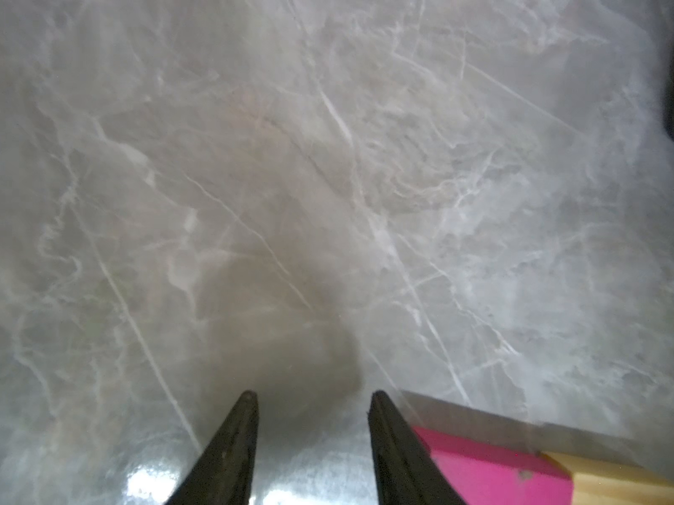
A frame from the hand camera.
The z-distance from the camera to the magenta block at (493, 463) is 4.2 inches.
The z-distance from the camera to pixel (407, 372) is 4.4 inches.
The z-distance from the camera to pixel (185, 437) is 3.6 inches.
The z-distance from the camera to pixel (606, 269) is 5.5 inches.
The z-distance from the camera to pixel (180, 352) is 3.6 inches.
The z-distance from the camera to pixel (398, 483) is 2.7 inches.
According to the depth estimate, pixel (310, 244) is 4.1 inches from the camera.
